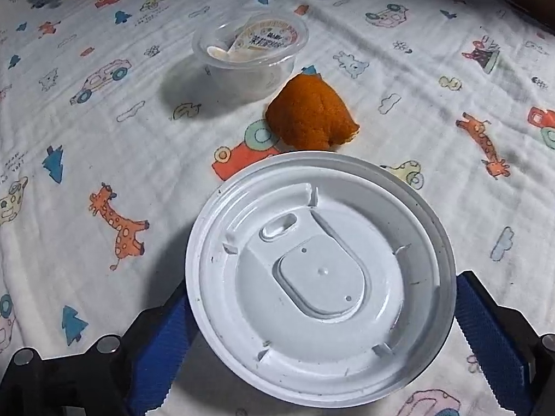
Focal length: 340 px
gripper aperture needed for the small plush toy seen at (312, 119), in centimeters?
4.3

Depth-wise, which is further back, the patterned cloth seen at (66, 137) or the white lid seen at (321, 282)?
patterned cloth

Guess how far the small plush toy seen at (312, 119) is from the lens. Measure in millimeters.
167

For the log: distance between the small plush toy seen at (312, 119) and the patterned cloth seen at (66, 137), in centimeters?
16.0

